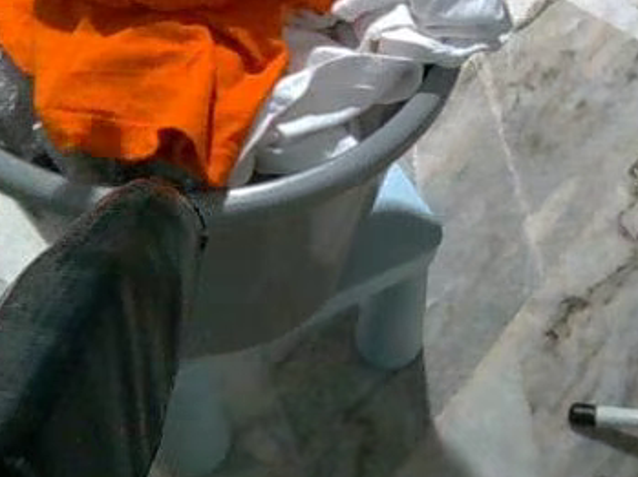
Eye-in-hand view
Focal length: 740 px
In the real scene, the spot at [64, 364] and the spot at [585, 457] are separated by 90.9 cm, point to point.
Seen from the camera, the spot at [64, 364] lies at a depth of 6.4 cm.
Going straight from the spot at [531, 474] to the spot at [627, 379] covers 18.0 cm.
